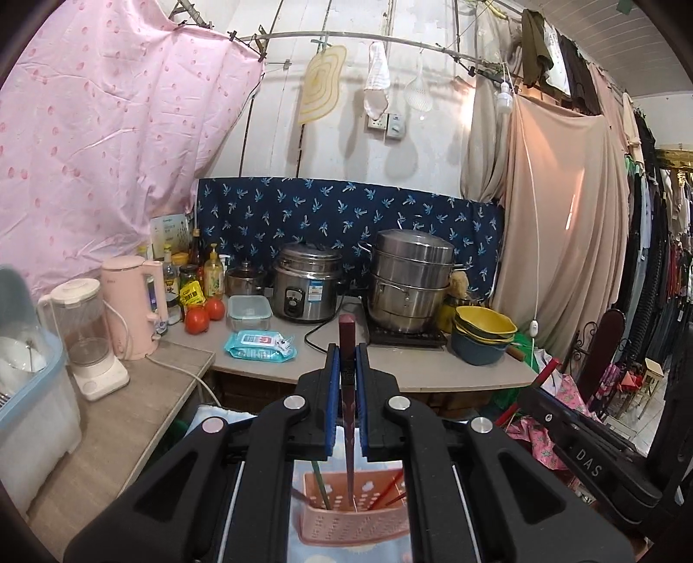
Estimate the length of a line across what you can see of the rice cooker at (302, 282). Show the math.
Real span ≈ 22.2 cm
Edge pixels: (274, 278), (336, 287)
Span in the image = √((336 - 274)² + (287 - 278)²) = 63 px
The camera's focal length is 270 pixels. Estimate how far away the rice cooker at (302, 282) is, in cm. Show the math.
Depth = focal length × real span / span in the image = 270 × 22.2 / 63 = 95.1 cm
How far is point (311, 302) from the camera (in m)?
0.905
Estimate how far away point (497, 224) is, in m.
1.089
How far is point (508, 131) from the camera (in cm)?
93.5
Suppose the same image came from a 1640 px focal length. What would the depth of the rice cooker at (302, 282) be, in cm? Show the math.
Depth = focal length × real span / span in the image = 1640 × 22.2 / 63 = 577.9 cm
